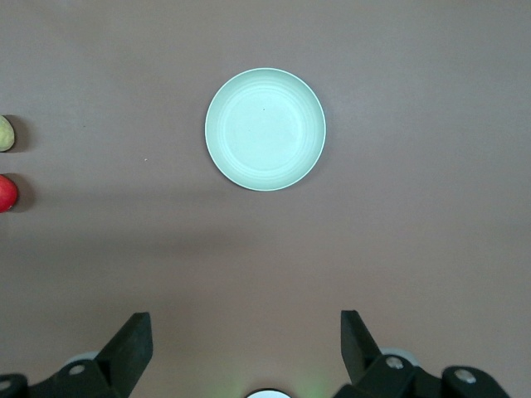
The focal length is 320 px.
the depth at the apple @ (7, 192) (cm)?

Roughly 58.8 centimeters

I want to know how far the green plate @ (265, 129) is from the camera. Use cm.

Roughly 61.7 centimeters

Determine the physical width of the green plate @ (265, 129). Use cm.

Roughly 23.0 centimeters

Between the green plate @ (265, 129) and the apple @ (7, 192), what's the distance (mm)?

Roughly 493 millimeters

